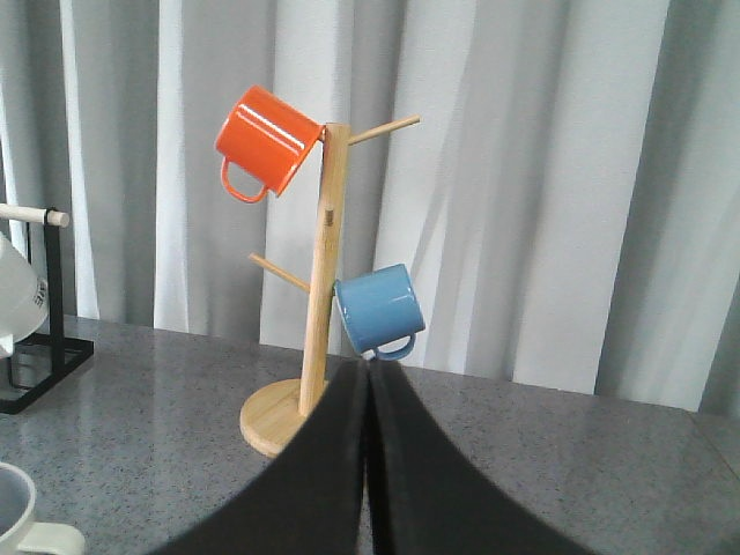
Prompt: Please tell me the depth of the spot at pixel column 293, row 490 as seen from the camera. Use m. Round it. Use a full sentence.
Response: The camera is separated from the spot at pixel column 293, row 490 by 0.07 metres.

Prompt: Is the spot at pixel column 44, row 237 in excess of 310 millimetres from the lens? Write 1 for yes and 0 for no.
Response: 1

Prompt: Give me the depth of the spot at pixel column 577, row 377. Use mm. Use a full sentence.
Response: From the viewpoint of this photo, the spot at pixel column 577, row 377 is 670 millimetres away.

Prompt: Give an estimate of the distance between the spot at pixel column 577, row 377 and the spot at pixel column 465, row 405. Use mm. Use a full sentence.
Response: The vector from the spot at pixel column 577, row 377 to the spot at pixel column 465, row 405 has a length of 148 millimetres.

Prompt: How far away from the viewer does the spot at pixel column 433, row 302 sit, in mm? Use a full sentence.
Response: The spot at pixel column 433, row 302 is at a depth of 665 millimetres.

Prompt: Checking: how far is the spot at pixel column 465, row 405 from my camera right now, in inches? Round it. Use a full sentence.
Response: In camera coordinates, the spot at pixel column 465, row 405 has a depth of 25 inches.

